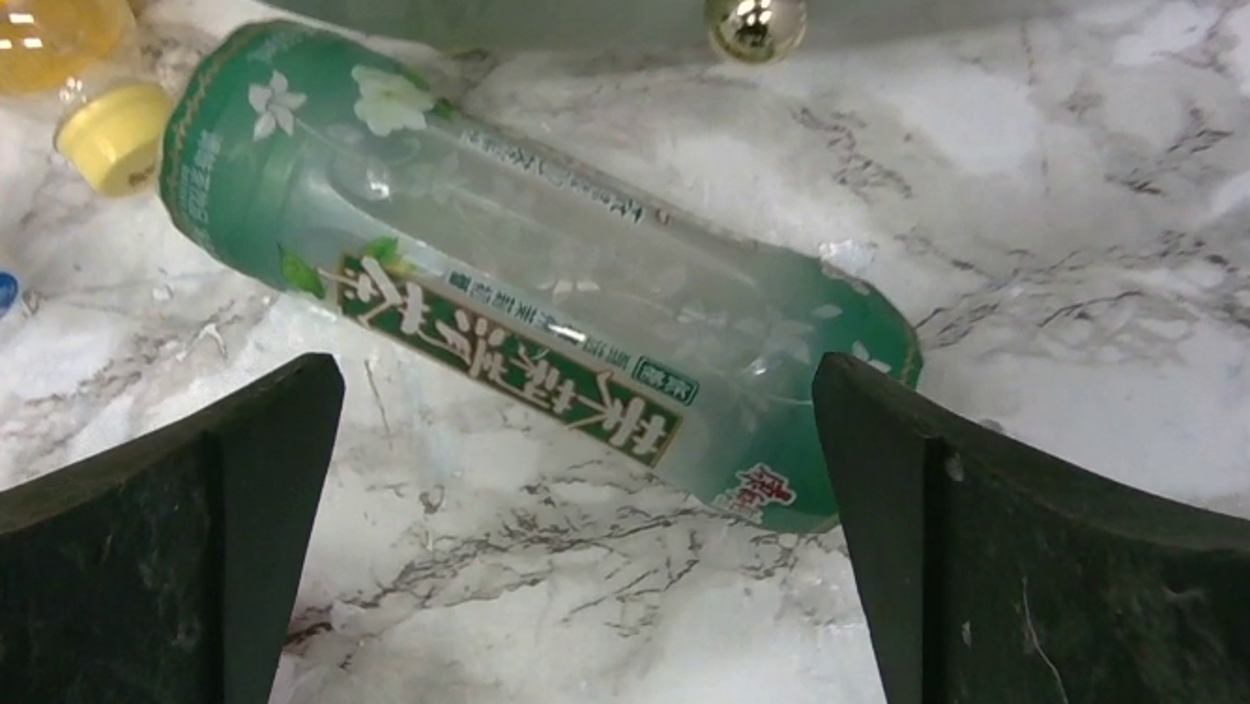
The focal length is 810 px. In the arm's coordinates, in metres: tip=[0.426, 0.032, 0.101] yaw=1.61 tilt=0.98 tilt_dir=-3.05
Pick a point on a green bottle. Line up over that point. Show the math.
Green bottle: pixel (650, 324)
Going straight down, the gripper lands at: (584, 366)
Error right in the image ≈ 0.014 m
Error up in the image ≈ 0.008 m
Image right, in the arm's axes = (cos(yaw), sin(yaw)) = (cos(1.61), sin(1.61)) = (-0.039, 0.999)
Image up, in the arm's axes = (-sin(yaw), cos(yaw)) = (-0.999, -0.039)
Move = error right · image right + error up · image up = 0.014 · (-0.039, 0.999) + 0.008 · (-0.999, -0.039) = (-0.009, 0.014) m
Target = tip + move = (0.426, 0.032) + (-0.009, 0.014) = (0.417, 0.046) m
Length of the move = √((-0.009)² + 0.014²) = 0.017 m
Lined up already (within 0.02 m)? 0.017 < 0.02, so yes
